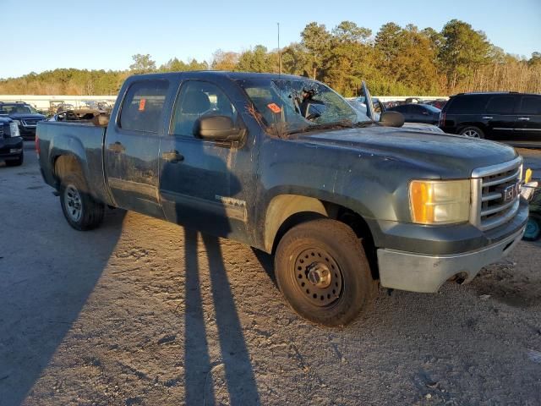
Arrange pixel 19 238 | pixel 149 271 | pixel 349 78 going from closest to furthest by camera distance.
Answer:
pixel 149 271, pixel 19 238, pixel 349 78

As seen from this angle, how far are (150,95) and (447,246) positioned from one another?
3279 mm

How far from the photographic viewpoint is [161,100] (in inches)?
173

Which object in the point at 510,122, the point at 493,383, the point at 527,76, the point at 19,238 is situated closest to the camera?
the point at 493,383

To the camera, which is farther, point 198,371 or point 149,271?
point 149,271

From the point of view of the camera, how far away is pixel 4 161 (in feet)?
38.9

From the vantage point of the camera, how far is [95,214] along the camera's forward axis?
18.6 ft

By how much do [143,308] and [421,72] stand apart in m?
58.8

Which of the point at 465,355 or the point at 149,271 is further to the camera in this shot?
the point at 149,271

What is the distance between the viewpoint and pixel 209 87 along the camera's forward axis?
4.00 meters

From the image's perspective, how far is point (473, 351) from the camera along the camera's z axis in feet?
9.97

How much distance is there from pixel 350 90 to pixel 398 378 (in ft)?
159

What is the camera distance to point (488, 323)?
340 centimetres

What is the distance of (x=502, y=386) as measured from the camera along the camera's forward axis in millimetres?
2645

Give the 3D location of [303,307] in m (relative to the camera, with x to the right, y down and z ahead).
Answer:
(0.26, 0.81, 3.40)

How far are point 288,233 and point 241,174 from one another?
628 millimetres

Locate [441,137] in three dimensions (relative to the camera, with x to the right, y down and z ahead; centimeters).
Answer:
(141, -54, 360)

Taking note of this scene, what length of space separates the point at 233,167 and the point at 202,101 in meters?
0.88

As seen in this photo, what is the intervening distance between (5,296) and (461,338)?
151 inches

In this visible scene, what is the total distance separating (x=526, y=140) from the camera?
13.1m

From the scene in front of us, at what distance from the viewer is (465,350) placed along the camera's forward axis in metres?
3.05

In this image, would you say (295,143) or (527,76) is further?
(527,76)

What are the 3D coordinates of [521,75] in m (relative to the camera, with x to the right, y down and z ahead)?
(19.30, -9.76, 33.56)
